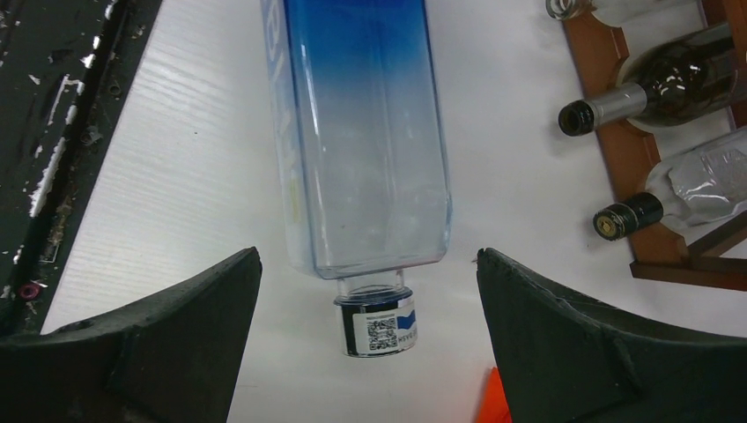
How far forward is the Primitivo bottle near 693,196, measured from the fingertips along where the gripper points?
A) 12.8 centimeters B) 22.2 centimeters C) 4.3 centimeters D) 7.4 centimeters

A

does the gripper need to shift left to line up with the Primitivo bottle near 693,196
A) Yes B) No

B

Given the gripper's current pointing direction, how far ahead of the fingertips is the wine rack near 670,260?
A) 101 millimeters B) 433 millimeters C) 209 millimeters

A

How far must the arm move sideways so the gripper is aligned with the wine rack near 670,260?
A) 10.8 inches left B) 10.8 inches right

B

